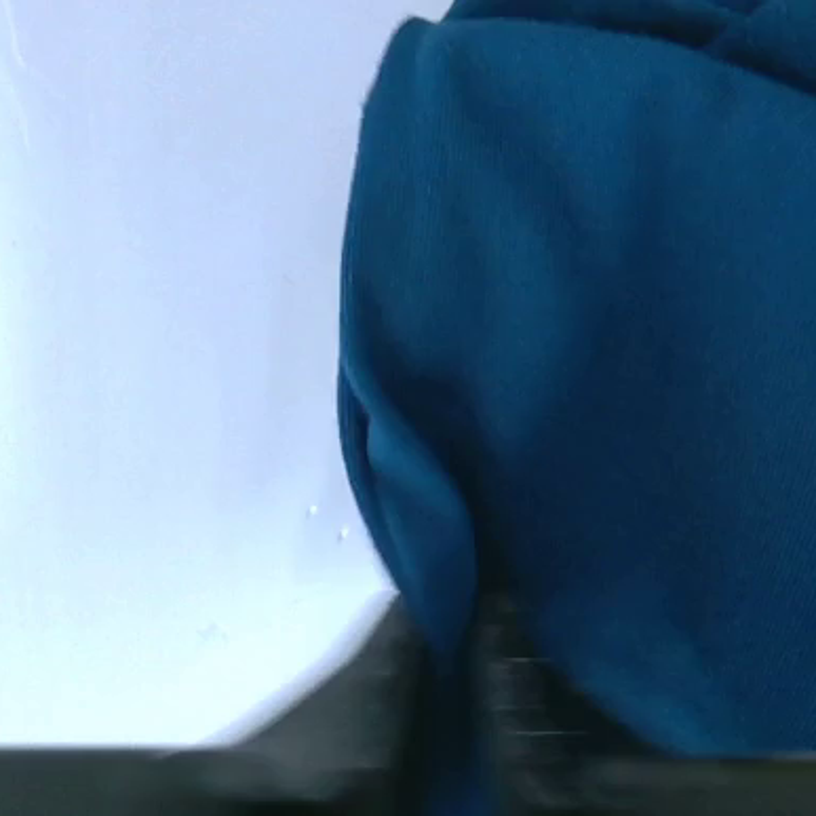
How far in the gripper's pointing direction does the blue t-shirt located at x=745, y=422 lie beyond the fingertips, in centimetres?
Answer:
1.1 centimetres.
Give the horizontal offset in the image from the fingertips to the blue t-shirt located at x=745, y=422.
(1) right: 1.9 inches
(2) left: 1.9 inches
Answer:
1
